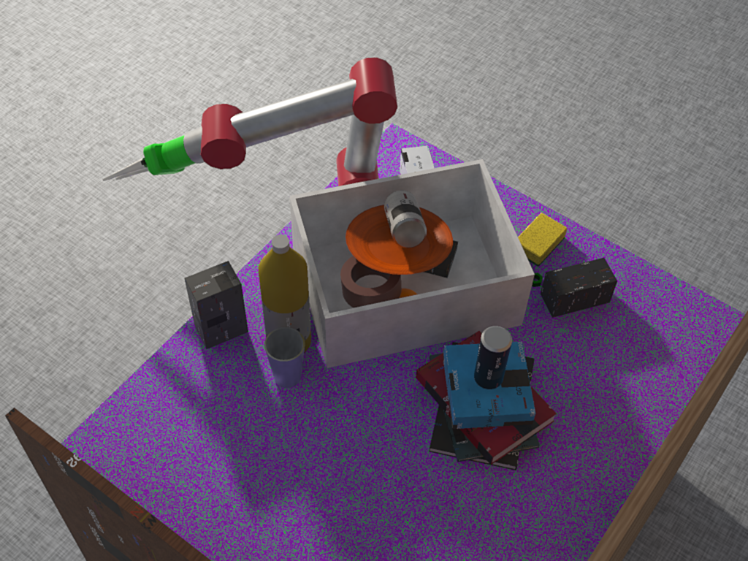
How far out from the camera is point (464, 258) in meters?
2.136

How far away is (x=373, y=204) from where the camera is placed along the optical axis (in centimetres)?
208.1

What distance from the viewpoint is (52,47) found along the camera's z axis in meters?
3.517

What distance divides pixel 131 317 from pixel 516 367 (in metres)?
1.370

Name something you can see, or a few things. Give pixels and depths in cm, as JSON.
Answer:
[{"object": "cup", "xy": [285, 349], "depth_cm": 193.7}]

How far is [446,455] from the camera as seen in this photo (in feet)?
6.136

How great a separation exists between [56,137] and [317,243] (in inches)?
58.75

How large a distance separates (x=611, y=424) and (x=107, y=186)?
1854 millimetres

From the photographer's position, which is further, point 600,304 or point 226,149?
point 600,304

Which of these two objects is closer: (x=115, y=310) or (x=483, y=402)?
(x=483, y=402)

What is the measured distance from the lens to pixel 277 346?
192.1 centimetres

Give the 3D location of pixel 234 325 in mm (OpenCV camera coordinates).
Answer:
(-270, 87, 1978)

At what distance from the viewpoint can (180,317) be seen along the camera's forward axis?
9.420 feet

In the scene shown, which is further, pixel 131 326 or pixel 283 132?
pixel 131 326

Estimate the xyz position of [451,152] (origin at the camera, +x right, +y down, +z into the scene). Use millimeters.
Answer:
(248, -409, 3265)

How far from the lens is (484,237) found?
213.9 centimetres

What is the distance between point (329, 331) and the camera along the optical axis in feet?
6.150

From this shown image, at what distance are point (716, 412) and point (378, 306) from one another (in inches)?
50.82
